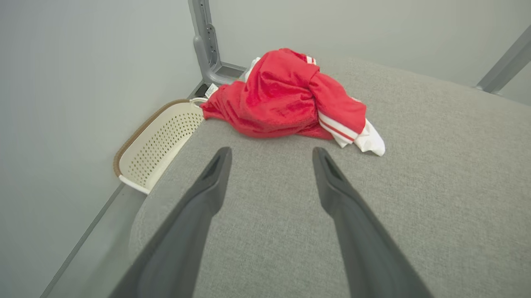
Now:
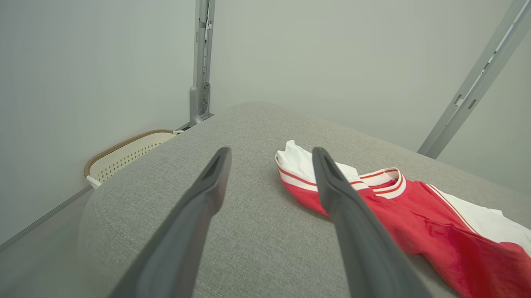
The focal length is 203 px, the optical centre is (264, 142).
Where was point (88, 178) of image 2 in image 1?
[120, 178]
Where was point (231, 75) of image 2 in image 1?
[238, 10]
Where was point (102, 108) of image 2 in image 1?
[105, 99]
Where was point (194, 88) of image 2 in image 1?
[197, 38]
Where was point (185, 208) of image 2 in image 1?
on the gripper
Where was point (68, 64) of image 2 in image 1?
[43, 64]
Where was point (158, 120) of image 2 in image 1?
[169, 89]
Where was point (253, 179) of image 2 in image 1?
[310, 194]
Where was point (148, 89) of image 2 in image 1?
[147, 57]
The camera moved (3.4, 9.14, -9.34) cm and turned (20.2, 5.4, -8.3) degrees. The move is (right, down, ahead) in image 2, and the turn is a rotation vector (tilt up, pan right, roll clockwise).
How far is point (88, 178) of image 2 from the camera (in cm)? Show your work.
Same point in image 1: (120, 178)
Lens distortion: too large to triangulate
Depth by eye ≈ 46.8 cm
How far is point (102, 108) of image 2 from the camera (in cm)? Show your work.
Same point in image 1: (105, 99)
Lens distortion: small
Corrected for the turn = (105, 99) rotated by (-20.2, -5.4, 8.3) degrees = (81, 146)
Parallax in y = 146 - 108 = 38 px
Pixels from centre = 146 - 142 = 4 px
Depth = (focal length · move down - pixels from centre · move ahead) / parallax = (203 · 9.14 - 4 · (-9.34)) / 38 = (1855.42 - (-37.36)) / 38 = 1892.78 / 38 = 49.8 cm
